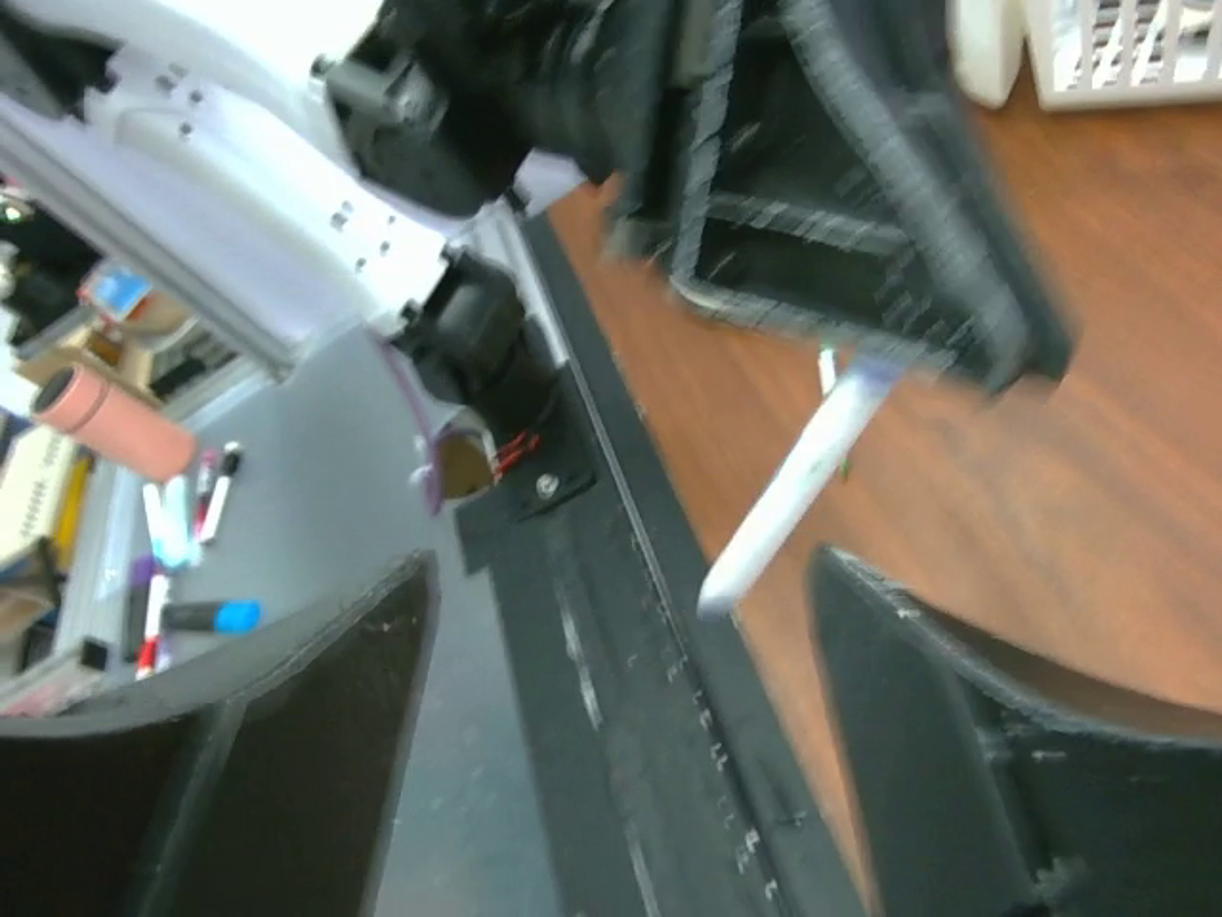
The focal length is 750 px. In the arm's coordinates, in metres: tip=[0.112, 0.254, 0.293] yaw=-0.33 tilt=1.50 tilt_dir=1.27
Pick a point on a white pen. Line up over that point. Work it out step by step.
White pen: at (860, 392)
Spot straight below the gripper: (882, 813)
Offset right in the picture ≈ 0.050 m, ignoring height (the point only appears left of the landing spot because of the viewpoint)
Offset up in the picture ≈ 0.045 m
Picture right, in the arm's axes = (cos(yaw), sin(yaw)) = (cos(-0.33), sin(-0.33)) = (0.946, -0.324)
Picture up, in the arm's axes = (-sin(yaw), cos(yaw)) = (0.324, 0.946)
Move = offset right × picture right + offset up × picture up = 0.050 × (0.946, -0.324) + 0.045 × (0.324, 0.946) = (0.062, 0.026) m
Goal = tip + move = (0.112, 0.254) + (0.062, 0.026) = (0.174, 0.280) m
Distance to move = √(0.062² + 0.026²) = 0.067 m
Already lined up (within 0.02 m)? 0.067 ≥ 0.02, so no
